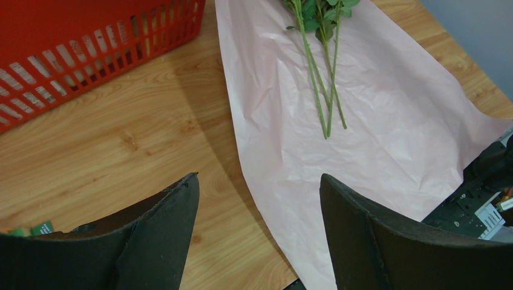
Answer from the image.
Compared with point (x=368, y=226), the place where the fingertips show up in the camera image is higher.
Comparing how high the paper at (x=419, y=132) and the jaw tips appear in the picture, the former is higher.
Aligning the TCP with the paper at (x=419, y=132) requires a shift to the right.
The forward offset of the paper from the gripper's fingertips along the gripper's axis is 0.247 meters.
